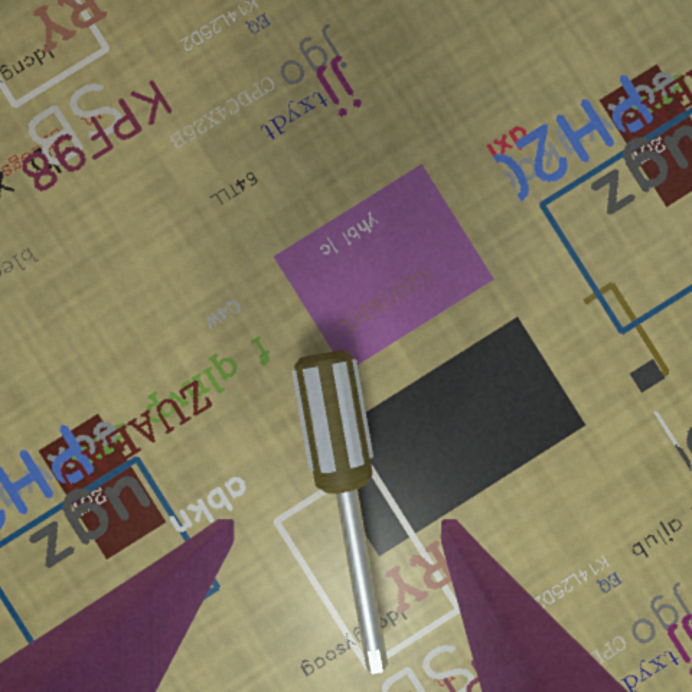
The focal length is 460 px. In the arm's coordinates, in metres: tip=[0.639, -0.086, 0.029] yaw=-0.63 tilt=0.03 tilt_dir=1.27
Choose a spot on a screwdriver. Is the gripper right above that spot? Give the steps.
Screwdriver: pixel (342, 472)
Where the gripper would land: (345, 494)
Gap right in the picture ≈ -0.001 m
Gap up in the picture ≈ 0.012 m
Picture right, in the arm's axes = (cos(yaw), sin(yaw)) = (cos(-0.63), sin(-0.63)) = (0.808, -0.589)
Picture up, in the arm's axes = (-sin(yaw), cos(yaw)) = (0.589, 0.808)
Move = gap right · picture right + gap up · picture up = -0.001 · (0.808, -0.589) + 0.012 · (0.589, 0.808) = (0.006, 0.010) m
Goal = tip + move = (0.639, -0.086) + (0.006, 0.010) = (0.645, -0.076) m
Length of the move = √(0.006² + 0.010²) = 0.012 m
Lined up (within 0.02 m)? 0.012 < 0.02, so yes
